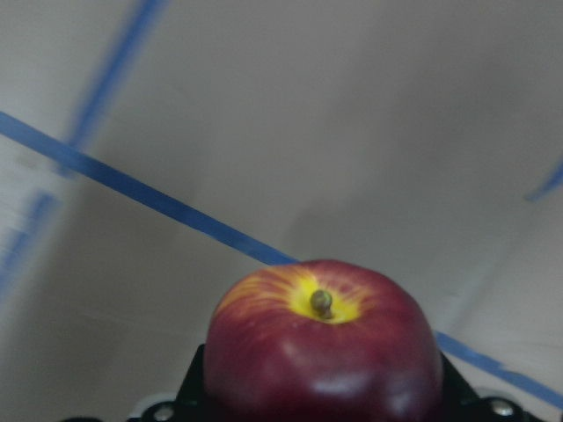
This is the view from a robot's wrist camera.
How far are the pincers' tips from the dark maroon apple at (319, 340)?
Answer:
0.045 m
